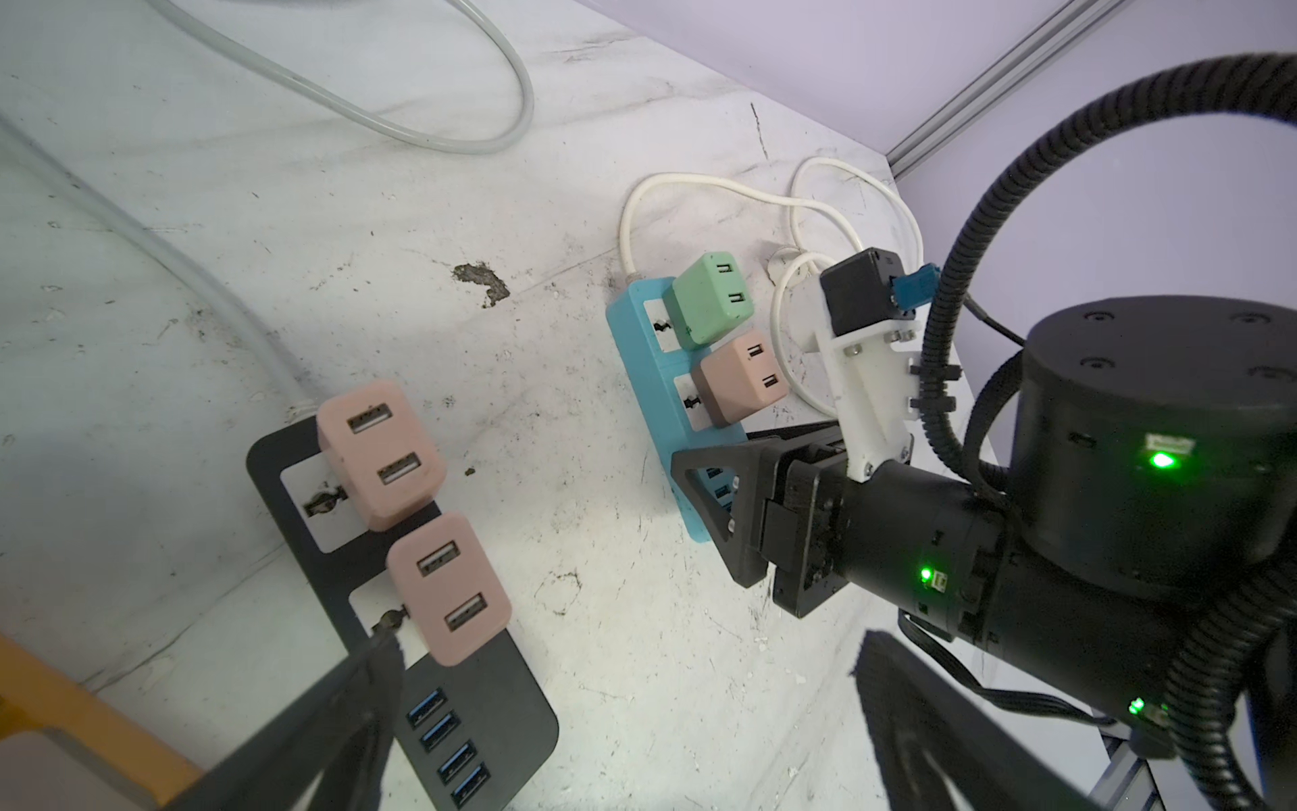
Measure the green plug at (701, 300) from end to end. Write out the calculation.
Real span ~ 4.9 cm
Edge pixels: (670, 316), (744, 281)
Apparent span = sqrt((744 - 670)**2 + (316 - 281)**2) = 82 px
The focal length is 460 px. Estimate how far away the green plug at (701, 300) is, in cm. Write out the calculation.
Distance from the camera = focal length * real span / apparent span = 460 * 4.9 / 82 = 27.5 cm
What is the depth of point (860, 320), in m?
0.198
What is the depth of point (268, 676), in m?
0.173
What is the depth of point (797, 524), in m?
0.191
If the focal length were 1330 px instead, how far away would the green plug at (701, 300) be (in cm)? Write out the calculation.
Distance from the camera = focal length * real span / apparent span = 1330 * 4.9 / 82 = 79.5 cm
